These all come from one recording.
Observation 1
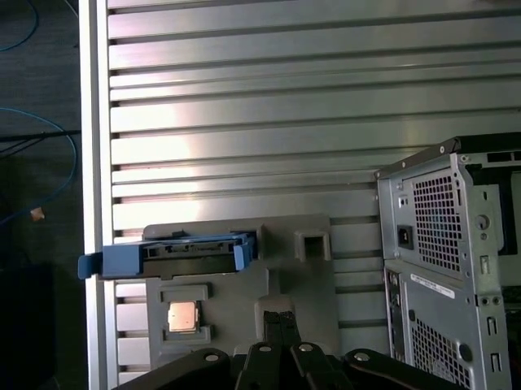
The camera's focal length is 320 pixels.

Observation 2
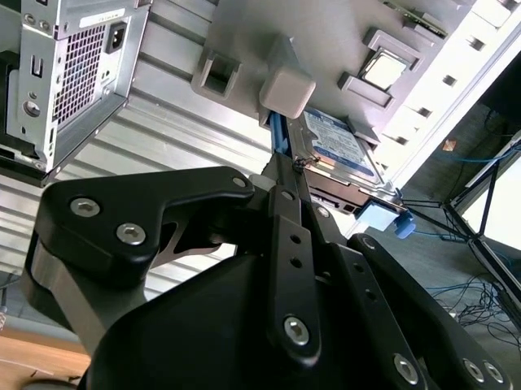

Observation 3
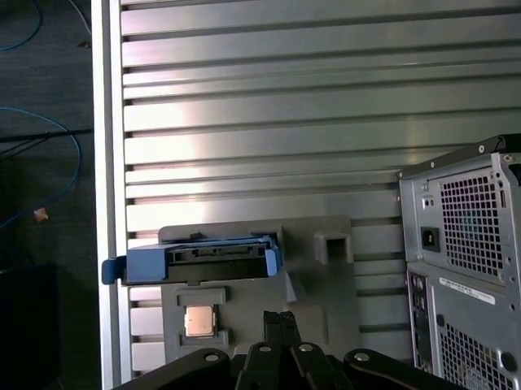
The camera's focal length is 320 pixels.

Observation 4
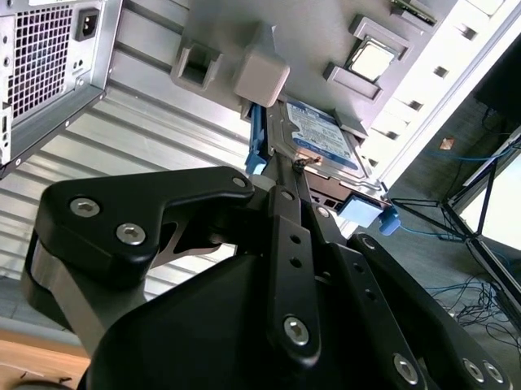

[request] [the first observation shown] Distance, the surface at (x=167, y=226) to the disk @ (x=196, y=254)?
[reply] About 0.166 m.
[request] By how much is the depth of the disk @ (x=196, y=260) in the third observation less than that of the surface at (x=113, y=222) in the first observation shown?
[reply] 0.172 m.
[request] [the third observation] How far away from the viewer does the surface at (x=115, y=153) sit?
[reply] About 0.380 m.
